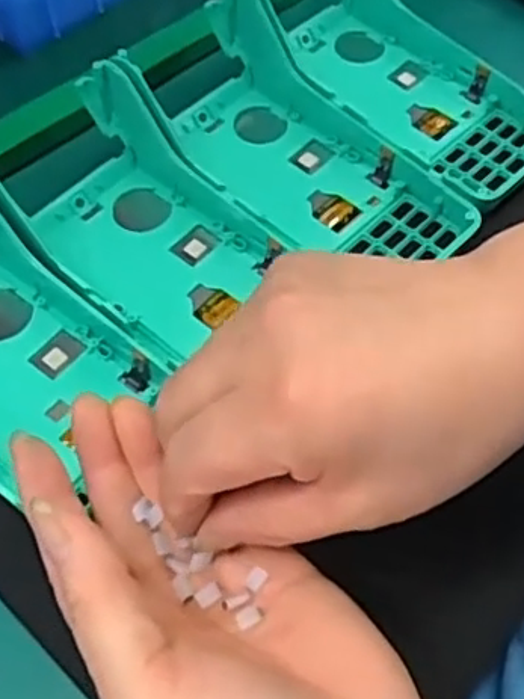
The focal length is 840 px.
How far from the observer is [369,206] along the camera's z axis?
1.281 feet

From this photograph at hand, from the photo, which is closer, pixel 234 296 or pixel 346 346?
pixel 346 346

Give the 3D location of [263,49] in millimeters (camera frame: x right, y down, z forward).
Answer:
(1, -149, 413)

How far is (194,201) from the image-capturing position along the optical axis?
39.6cm

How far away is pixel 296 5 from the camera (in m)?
0.49

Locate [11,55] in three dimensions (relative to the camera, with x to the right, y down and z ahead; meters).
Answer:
(-0.136, -0.160, 0.454)

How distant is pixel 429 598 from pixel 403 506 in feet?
0.42

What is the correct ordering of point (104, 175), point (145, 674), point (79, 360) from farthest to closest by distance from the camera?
point (104, 175), point (79, 360), point (145, 674)

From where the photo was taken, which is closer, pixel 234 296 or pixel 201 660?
pixel 201 660

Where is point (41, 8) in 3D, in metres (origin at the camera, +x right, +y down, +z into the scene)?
(-0.115, -0.179, 0.436)

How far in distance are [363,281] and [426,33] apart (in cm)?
26.1

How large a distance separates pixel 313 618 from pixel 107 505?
76 millimetres

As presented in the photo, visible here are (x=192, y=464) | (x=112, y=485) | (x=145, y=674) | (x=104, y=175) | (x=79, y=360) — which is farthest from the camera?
(x=104, y=175)

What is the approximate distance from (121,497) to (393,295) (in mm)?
114

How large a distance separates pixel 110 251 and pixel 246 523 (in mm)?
172

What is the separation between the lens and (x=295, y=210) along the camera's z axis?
38.8cm

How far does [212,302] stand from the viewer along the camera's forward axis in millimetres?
366

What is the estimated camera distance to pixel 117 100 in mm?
386

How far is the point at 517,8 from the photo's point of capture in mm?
494

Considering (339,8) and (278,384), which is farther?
(339,8)

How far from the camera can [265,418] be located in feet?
0.70

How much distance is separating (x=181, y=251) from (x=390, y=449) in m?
0.19

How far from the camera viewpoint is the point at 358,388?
0.21 m
